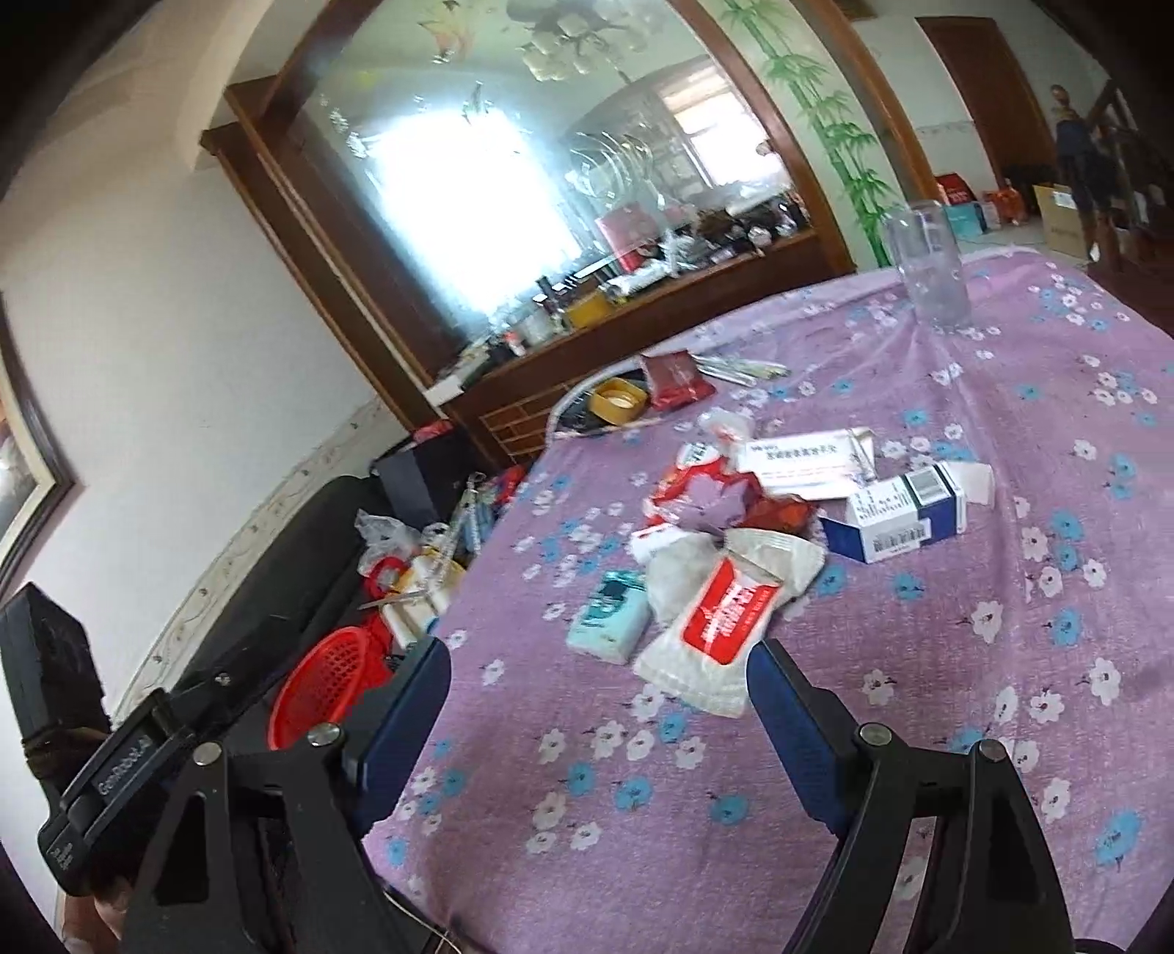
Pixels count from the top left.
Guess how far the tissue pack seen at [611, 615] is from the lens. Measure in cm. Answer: The tissue pack seen at [611, 615] sits about 32.4 centimetres away.
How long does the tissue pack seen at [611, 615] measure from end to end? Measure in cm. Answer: My estimate is 7.2 centimetres.
